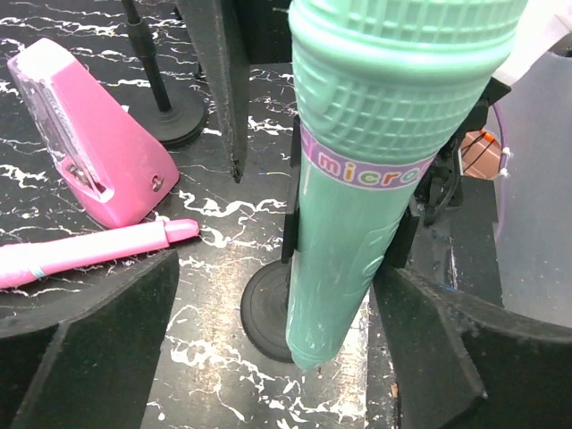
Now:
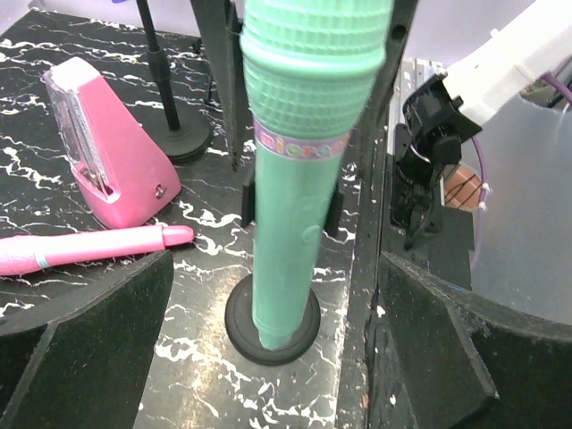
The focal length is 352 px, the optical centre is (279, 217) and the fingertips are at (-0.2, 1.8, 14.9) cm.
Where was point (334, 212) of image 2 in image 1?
[403, 239]
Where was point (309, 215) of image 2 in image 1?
[375, 249]
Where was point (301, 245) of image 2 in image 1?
[359, 279]
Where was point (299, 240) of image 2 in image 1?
[358, 275]
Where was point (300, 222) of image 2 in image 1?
[363, 257]
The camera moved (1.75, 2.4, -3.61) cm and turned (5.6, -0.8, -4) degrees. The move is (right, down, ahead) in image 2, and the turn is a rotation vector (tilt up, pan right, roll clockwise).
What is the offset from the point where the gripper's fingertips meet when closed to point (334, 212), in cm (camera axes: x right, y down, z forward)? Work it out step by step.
In image 1: (403, 239)
Lens distortion: small
Without the rotation = (403, 239) rotated by (-5.6, 0.8, 4) degrees = (407, 283)
Disparity in x = 407 - 334 = 73 px
Pixels from centre = 407 - 279 = 128 px
Depth = (focal length * move right - pixels from centre * move ahead) / disparity = (352 * 1.75 - 128 * (-3.61)) / 73 = (616 - (-462.08)) / 73 = 1078.08 / 73 = 14.8 cm
Right of the camera = (x - centre x) * depth / focal length = (334 - 279) * 14.8 / 352 = 2.3 cm
Down from the camera = (y - centre y) * depth / focal length = (212 - 217) * 14.8 / 352 = -0.2 cm
From the fingertips = (right, down, depth) - fingertips = (2.3, -0.2, 14.8) - (-0.2, 1.8, 14.9) = (2.5, -2.0, -0.1) cm
Between the fingers? maybe
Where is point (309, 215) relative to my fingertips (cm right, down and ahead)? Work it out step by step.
In image 1: (375, 249)
Lens distortion: small
Without the rotation = (375, 249) rotated by (-5.6, 0.8, 4) degrees = (378, 291)
Disparity in y = 291 - 215 = 76 px
Pixels from centre = 291 - 217 = 74 px
Depth = (focal length * move down - pixels from centre * move ahead) / disparity = (352 * 2.4 - 74 * (-3.61)) / 76 = (844.8 - (-267.14)) / 76 = 1111.94 / 76 = 14.6 cm
Right of the camera = (x - centre x) * depth / focal length = (309 - 279) * 14.6 / 352 = 1.2 cm
Down from the camera = (y - centre y) * depth / focal length = (215 - 217) * 14.6 / 352 = -0.1 cm
From the fingertips = (right, down, depth) - fingertips = (1.2, -0.1, 14.6) - (-0.2, 1.8, 14.9) = (1.4, -1.9, -0.3) cm
Between the fingers? maybe
